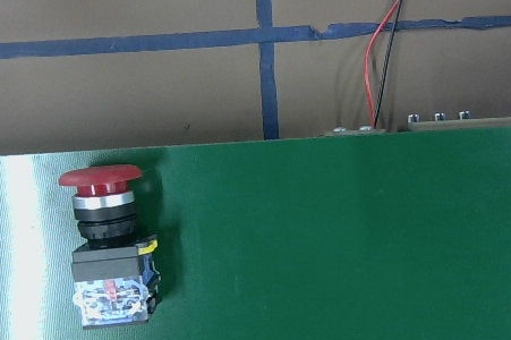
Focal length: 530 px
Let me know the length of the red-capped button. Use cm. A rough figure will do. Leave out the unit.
4
